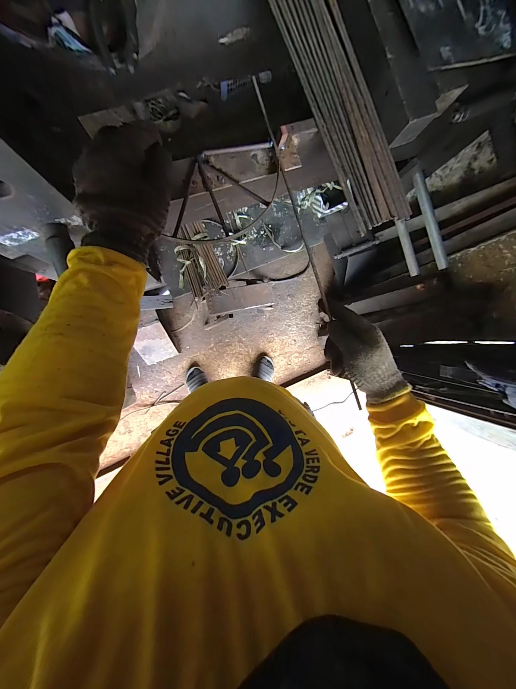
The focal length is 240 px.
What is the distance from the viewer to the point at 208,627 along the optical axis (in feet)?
0.43

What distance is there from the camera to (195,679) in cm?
11.3

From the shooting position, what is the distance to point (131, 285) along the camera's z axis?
284 mm

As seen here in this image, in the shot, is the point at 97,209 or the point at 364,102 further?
the point at 364,102

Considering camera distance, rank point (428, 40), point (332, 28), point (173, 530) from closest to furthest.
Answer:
point (173, 530)
point (428, 40)
point (332, 28)

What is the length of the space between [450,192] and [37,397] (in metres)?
1.27

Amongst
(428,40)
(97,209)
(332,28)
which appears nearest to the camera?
(97,209)

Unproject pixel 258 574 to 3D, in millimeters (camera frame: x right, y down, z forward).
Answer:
(1, 147, 155)

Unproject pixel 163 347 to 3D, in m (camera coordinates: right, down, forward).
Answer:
(-0.439, 0.015, 1.131)

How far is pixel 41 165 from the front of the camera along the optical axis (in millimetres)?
446

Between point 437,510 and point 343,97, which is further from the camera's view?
point 343,97

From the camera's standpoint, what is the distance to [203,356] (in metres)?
1.30

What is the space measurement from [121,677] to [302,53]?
0.64m

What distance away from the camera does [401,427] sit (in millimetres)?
328

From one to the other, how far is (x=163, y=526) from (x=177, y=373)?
1.17m

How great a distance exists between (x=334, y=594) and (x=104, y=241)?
369mm

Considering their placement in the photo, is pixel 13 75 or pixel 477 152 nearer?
pixel 13 75

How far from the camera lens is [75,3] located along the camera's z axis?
298mm

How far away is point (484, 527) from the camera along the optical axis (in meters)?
0.27

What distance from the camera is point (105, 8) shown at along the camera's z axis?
0.31 meters

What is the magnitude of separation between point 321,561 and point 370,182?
44.9 centimetres

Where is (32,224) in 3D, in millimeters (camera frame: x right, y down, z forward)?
(-309, -165, 333)

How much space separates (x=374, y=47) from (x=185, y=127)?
1.24m
